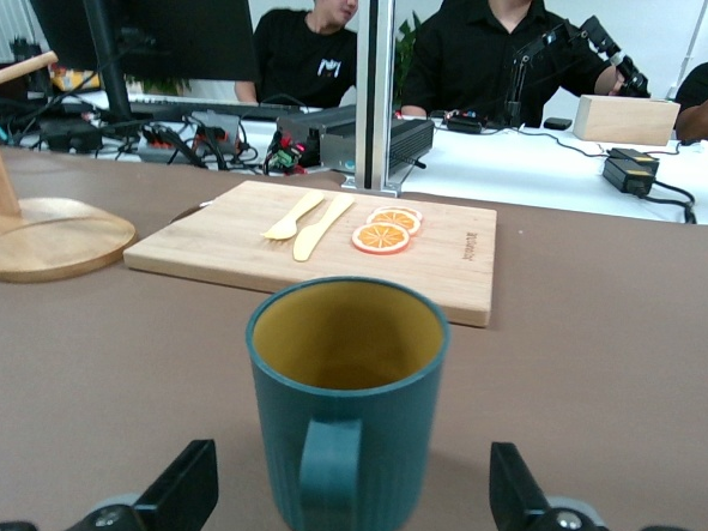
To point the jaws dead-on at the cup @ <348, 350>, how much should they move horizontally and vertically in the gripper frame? 0.7 centimetres to the left, 2.8 centimetres up
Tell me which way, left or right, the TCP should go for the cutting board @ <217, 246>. left
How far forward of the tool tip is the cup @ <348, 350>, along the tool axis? 6.8 centimetres
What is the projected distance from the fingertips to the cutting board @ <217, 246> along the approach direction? 27.8 centimetres
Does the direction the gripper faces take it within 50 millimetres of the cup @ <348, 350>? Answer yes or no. yes
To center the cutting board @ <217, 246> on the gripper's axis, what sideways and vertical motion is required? 14.5 centimetres to the left, 8.2 centimetres up
